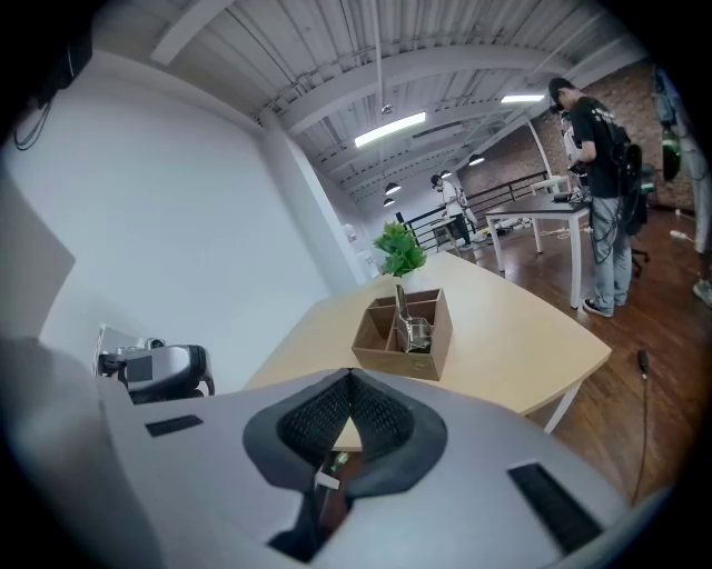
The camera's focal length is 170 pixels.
Seen from the camera, the green plant at (398, 249) lies at a depth of 60.2 centimetres.
Seen from the camera, the point at (384, 180) lies at a depth of 454.8 centimetres.
Seen from the camera, the point at (204, 273) lies at a depth of 58.1 centimetres.
Seen from the camera, the point at (388, 149) lies at a depth of 351.4 centimetres.
Seen from the camera, the point at (233, 359) lies at a depth of 57.3 centimetres.
